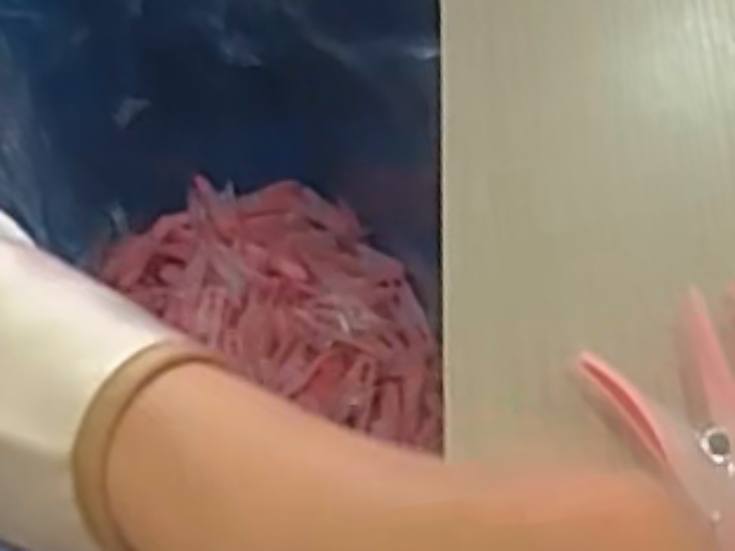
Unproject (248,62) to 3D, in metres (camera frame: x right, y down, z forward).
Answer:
(-0.100, -0.180, 1.139)

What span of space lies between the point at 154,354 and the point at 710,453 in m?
0.128

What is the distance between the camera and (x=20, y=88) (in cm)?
106.3

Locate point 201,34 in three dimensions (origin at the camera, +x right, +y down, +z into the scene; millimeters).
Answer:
(-138, -201, 1123)

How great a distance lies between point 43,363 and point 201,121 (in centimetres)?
88.1

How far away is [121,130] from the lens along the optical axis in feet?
3.710

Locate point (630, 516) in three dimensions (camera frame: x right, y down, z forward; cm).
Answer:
(4.3, 3.9, 21.8)

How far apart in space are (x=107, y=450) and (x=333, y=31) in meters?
0.832

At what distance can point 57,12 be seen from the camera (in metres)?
1.058

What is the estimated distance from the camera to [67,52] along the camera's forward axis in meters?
1.077

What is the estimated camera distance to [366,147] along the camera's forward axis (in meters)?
1.108

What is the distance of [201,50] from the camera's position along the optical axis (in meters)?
1.130

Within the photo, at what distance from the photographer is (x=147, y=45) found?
1111 millimetres

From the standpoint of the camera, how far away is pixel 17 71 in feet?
3.467

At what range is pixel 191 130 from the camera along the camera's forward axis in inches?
45.50
